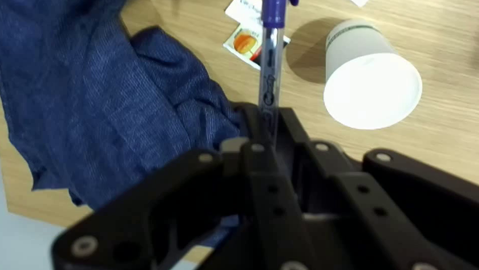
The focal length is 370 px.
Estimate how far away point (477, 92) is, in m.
0.460
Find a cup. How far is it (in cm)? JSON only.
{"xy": [374, 83], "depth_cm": 35.2}
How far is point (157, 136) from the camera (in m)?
0.463
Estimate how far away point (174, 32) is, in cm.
47.4
